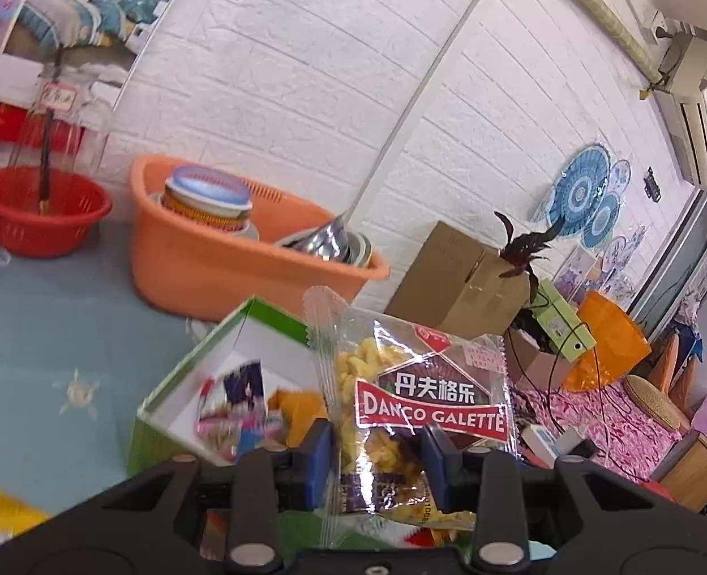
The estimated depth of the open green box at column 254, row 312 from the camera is 41cm.
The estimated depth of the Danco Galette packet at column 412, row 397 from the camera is 15cm.
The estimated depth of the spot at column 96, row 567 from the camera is 5cm.
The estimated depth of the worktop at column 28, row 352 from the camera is 27cm.
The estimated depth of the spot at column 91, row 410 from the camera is 27cm.
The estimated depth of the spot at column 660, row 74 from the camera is 89cm.
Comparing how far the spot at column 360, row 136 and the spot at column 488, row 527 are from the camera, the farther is the spot at column 360, row 136.
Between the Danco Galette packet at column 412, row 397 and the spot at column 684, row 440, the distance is 275cm.
